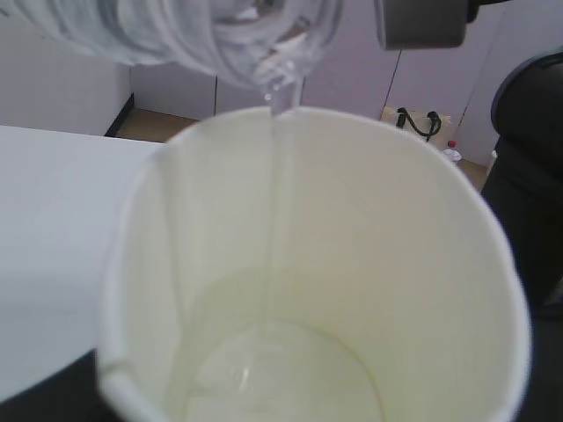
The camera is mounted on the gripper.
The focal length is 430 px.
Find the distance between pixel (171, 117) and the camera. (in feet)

6.9 ft.

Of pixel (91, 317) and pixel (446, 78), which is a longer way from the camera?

Pixel (446, 78).

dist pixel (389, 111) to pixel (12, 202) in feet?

6.3 ft.

